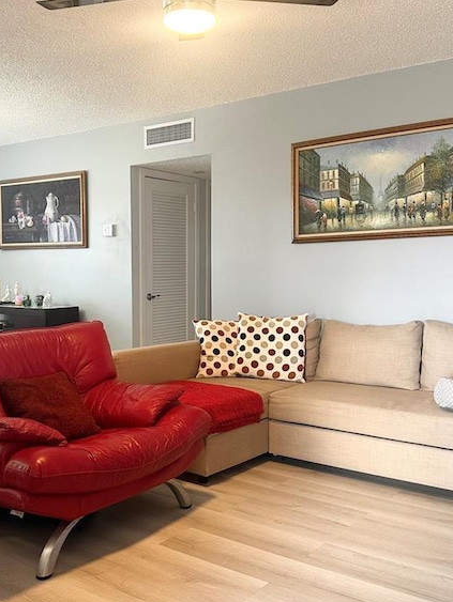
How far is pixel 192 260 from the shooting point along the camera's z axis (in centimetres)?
669

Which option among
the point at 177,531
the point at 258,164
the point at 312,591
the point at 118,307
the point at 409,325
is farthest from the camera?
the point at 118,307

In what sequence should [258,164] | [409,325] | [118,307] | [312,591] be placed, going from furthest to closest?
[118,307], [258,164], [409,325], [312,591]

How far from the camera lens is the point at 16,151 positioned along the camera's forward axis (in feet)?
21.4

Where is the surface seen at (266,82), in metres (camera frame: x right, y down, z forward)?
(0.28, -1.56, 4.55)

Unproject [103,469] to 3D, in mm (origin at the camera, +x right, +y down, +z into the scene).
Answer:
(-488, 669, 2485)

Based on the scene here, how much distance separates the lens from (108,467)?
8.22 feet

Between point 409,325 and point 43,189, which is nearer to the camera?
point 409,325

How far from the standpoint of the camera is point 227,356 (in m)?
4.44

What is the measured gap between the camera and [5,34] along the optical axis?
3.42 meters

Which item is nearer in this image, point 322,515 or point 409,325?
point 322,515

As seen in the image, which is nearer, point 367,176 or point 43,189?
point 367,176

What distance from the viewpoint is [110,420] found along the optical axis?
3.07m

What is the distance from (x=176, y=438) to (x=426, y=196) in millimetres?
2402

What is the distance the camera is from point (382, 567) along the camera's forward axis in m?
2.59

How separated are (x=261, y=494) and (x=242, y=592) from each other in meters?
1.06

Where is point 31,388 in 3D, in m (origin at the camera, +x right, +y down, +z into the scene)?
(-0.89, 0.40, 2.83)

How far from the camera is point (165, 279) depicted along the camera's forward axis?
6.27 meters

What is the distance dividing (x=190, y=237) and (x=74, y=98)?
2.19 m

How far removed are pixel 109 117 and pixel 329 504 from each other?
374 centimetres

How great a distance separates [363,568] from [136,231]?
155 inches

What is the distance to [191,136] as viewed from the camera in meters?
5.31

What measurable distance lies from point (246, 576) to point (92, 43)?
2.91 meters
